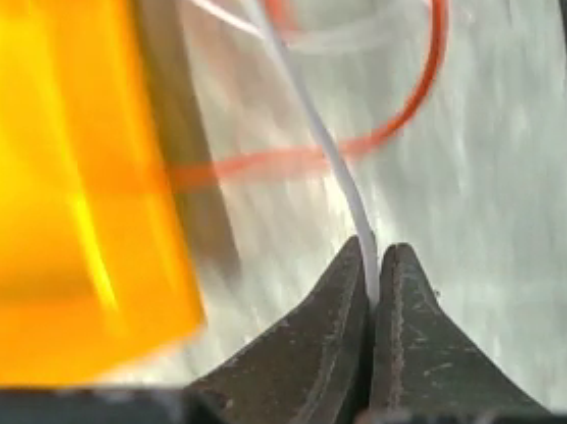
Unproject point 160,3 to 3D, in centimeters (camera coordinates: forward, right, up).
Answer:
(26.2, -3.9, 6.7)

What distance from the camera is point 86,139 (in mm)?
232

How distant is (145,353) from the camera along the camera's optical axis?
240 mm

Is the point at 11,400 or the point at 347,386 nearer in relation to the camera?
the point at 11,400

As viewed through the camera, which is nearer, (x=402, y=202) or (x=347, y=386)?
(x=347, y=386)

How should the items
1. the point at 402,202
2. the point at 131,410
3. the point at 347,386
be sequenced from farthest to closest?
1. the point at 402,202
2. the point at 347,386
3. the point at 131,410

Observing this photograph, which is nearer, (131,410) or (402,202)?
(131,410)

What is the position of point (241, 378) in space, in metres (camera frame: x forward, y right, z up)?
(0.088, -0.004, -0.017)

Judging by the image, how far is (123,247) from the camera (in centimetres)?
23.8

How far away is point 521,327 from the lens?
0.255 meters

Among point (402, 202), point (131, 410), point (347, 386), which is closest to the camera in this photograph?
point (131, 410)

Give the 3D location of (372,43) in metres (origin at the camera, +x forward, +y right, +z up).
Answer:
(0.248, 0.028, 0.053)

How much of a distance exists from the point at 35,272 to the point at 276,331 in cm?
20.6

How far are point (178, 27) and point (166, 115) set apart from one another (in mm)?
29

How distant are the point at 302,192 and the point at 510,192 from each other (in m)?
0.067

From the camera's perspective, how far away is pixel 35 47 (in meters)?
0.225

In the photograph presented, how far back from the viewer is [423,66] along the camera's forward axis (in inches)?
9.66

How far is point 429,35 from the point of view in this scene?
0.797ft

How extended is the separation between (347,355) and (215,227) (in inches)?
7.23

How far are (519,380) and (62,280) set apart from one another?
0.519 ft

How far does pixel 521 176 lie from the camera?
0.804 feet

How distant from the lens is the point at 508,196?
0.247 m

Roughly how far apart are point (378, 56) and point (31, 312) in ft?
0.473
